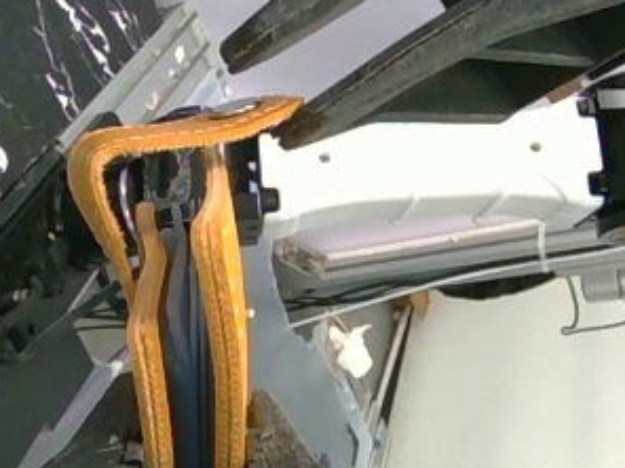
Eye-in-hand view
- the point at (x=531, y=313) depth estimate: 3541 millimeters.
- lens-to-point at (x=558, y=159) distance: 528 millimeters.
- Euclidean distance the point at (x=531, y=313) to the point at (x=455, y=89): 3449 millimeters.
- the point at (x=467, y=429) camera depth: 3223 millimeters.
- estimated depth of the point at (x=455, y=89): 198 millimeters.
